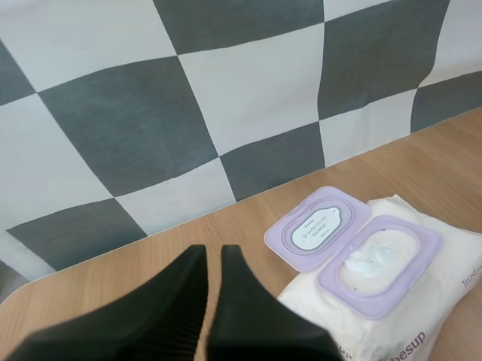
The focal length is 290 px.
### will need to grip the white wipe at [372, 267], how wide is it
3.9cm

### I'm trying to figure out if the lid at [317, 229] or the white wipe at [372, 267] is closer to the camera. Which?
the white wipe

